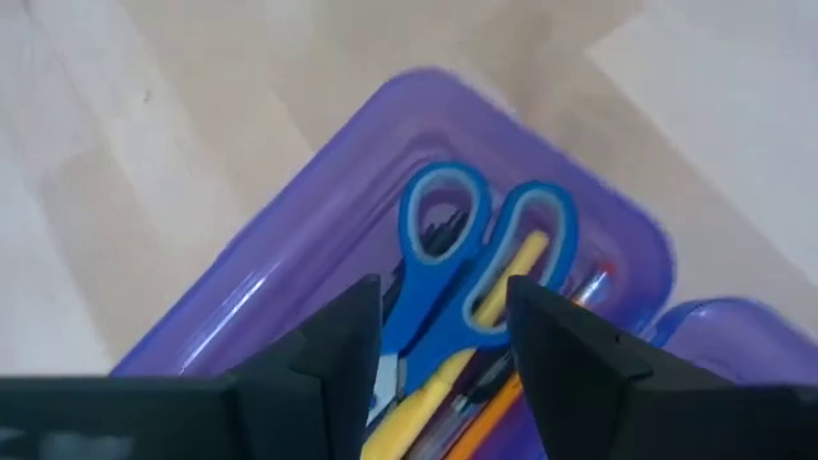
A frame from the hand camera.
Q: Please say if the box @ (320, 267) is on the left or right of the tool.
A) right
B) left
A: B)
Q: Still short of the box @ (320, 267) after the jaws advance 11cm straight ahead?
A) Yes
B) No
A: B)
